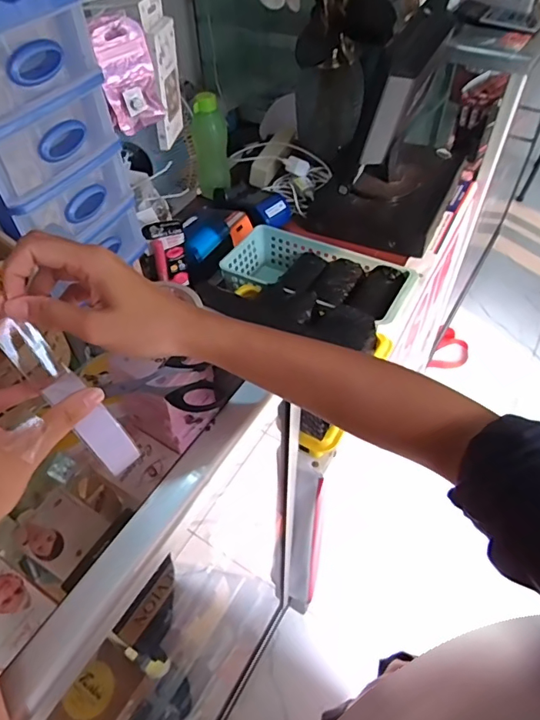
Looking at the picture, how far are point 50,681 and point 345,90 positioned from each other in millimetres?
1069

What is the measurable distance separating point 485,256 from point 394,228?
3.974ft

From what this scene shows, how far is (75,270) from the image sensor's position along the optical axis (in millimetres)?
297

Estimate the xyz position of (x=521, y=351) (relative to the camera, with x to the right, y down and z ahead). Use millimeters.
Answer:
(903, -29, 1713)

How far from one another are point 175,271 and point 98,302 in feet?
1.336

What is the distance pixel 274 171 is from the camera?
1039 millimetres

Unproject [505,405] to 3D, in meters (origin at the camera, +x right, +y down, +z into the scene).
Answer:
(0.816, 0.156, 1.654)

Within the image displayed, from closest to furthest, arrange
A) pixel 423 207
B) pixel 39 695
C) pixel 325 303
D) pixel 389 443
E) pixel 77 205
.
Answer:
pixel 39 695 < pixel 389 443 < pixel 77 205 < pixel 325 303 < pixel 423 207

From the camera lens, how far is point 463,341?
175.6 centimetres

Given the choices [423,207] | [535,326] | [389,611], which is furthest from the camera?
[535,326]

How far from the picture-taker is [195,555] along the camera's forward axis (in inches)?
52.07

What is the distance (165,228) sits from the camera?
2.041 feet

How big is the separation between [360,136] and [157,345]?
0.605 metres

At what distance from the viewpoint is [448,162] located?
1.002 metres

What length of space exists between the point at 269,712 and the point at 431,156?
4.220 feet

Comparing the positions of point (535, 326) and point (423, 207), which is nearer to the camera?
point (423, 207)

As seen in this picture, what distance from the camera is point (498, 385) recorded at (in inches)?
66.75

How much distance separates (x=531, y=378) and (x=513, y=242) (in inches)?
26.73

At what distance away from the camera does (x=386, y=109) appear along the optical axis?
2.346 ft

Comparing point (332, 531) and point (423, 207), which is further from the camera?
point (332, 531)

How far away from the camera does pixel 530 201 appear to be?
232.6cm

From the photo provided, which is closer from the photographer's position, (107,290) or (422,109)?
(107,290)

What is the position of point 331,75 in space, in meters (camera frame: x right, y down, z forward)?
(0.124, -0.578, 0.969)
